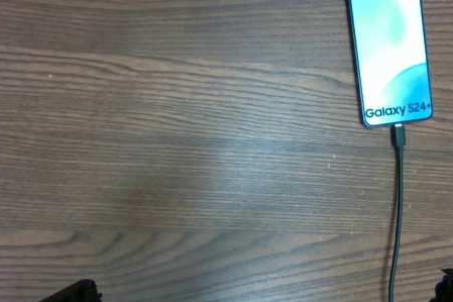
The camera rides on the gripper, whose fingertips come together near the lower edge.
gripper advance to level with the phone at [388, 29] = 286 mm
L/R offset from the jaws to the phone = right: 130 mm
